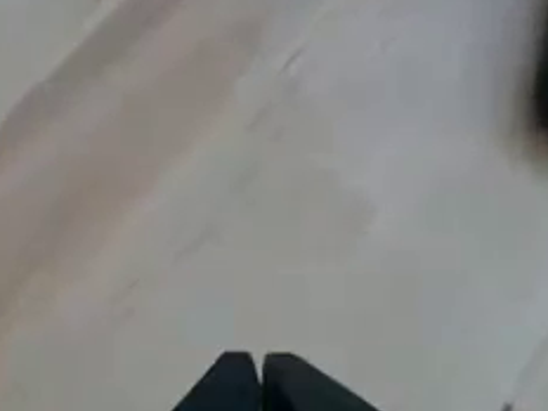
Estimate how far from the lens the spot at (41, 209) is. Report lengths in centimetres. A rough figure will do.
About 17 cm.
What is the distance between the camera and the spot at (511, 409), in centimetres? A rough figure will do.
About 17 cm.
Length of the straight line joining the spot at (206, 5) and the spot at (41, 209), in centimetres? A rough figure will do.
About 7 cm.
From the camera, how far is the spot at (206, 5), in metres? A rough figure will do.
About 0.20 m.
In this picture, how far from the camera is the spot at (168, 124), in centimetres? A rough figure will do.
About 18 cm.
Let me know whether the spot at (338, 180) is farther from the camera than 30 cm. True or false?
False.
